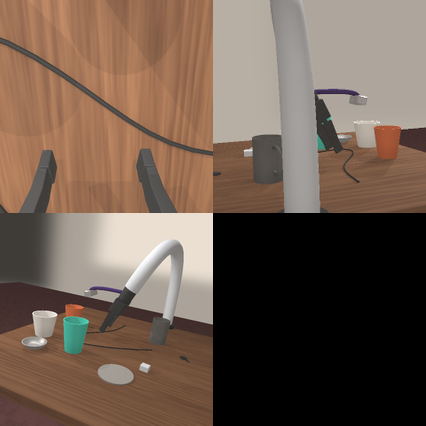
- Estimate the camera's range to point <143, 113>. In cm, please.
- 16.8 cm from the camera.
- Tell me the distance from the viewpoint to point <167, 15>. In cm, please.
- Close to 14.8 cm.
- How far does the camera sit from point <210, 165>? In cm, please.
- Point <210, 165> sits about 19.3 cm away.
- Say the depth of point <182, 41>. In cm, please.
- Its depth is about 15.5 cm.
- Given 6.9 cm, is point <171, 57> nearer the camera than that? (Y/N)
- N
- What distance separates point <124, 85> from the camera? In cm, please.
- Looks like 15.9 cm.
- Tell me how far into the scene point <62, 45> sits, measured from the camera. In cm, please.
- Point <62, 45> sits about 14.3 cm away.
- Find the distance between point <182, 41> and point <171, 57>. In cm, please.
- They're about 1.6 cm apart.
